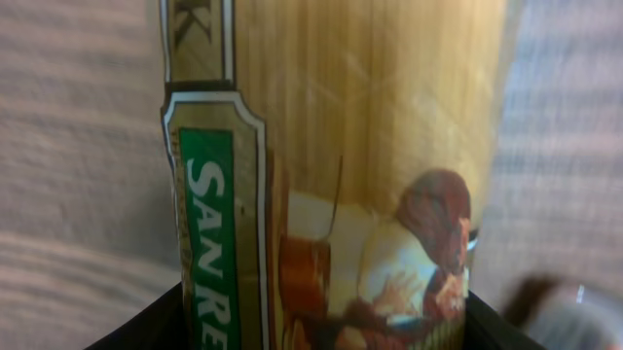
Checking: how far is the point at (165, 153) from the point at (147, 222) in cm?
-> 2.3 centimeters
Depth of the point at (107, 46) from the viewer?
A. 4.5 centimeters B. 1.2 centimeters C. 8.5 centimeters D. 2.4 centimeters
-> C
is the point at (489, 241) further away than 20 centimeters from cam
A. Yes B. No
-> B
Not the pixel distance, the real one: how far is the point at (525, 308) from the point at (489, 241) in cm?
-> 2.6 centimeters
camera to the point at (147, 222) distance pls
A. 15.1 centimeters B. 9.8 centimeters
-> B
